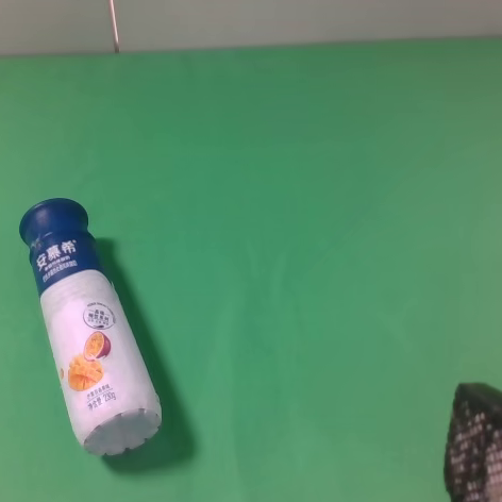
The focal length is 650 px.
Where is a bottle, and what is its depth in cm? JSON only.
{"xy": [110, 394], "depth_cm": 35.0}
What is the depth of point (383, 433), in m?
0.381
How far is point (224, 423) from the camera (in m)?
0.387
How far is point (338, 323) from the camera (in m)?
0.433
